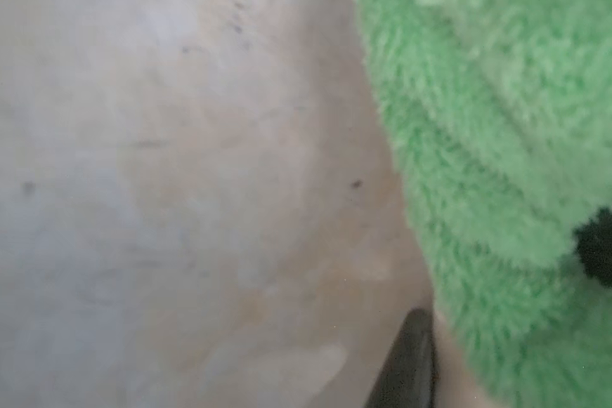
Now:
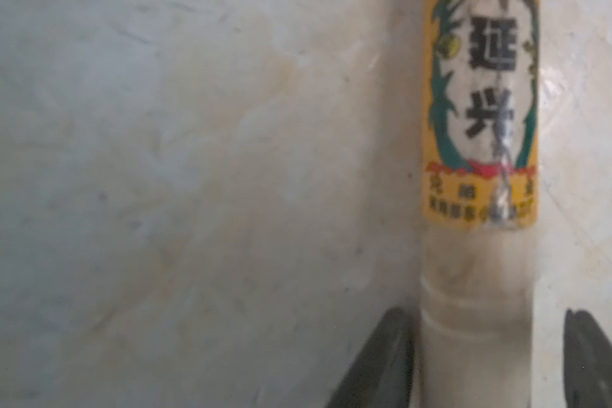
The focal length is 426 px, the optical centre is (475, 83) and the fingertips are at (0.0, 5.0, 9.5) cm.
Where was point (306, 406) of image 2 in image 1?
out of view
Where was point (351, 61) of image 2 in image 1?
[315, 281]
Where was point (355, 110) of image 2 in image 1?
[322, 324]
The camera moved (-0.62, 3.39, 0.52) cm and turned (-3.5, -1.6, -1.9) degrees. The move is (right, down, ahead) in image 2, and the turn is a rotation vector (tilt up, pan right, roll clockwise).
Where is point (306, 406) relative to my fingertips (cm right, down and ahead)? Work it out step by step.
In image 1: out of view, so can't triangulate
Depth by eye ≈ 8.6 cm
Right of the camera ≈ -3.5 cm
Down from the camera ≈ 6.1 cm
Offset = (right, down, depth) − fingertips = (-3.5, 6.1, 8.6) − (0.0, 5.0, 9.5) = (-3.5, 1.1, -0.9) cm
Between the fingers? maybe
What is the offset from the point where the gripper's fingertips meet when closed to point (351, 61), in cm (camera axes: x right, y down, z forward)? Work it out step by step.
In image 1: (315, 281)
Lens distortion: small, but non-square pixels can throw off triangulation
Depth by eye ≈ 8.1 cm
Right of the camera = (x − centre x) × depth / focal length = (351 − 475) × 8.1 / 426 = -2.4 cm
Down from the camera = (y − centre y) × depth / focal length = (61 − 83) × 8.1 / 426 = -0.4 cm
Offset = (right, down, depth) − fingertips = (-2.4, -0.4, 8.1) − (0.0, 5.0, 9.5) = (-2.4, -5.4, -1.4) cm
Between the fingers? no
